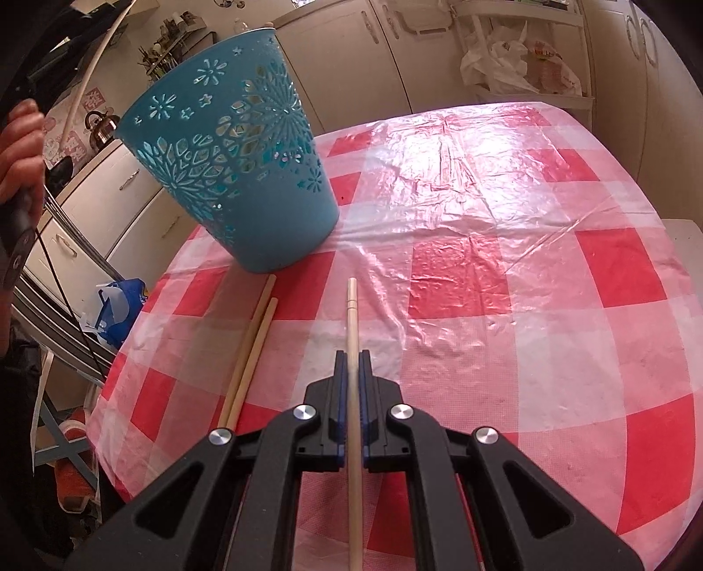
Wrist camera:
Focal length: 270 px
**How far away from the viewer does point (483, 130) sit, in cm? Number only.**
22.6

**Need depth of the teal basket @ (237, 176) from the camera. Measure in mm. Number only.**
136

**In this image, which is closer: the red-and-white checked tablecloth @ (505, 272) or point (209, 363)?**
red-and-white checked tablecloth @ (505, 272)

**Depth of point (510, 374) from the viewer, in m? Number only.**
0.100

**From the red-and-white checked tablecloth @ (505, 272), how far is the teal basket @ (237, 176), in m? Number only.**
0.161

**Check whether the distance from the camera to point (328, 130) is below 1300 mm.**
Yes

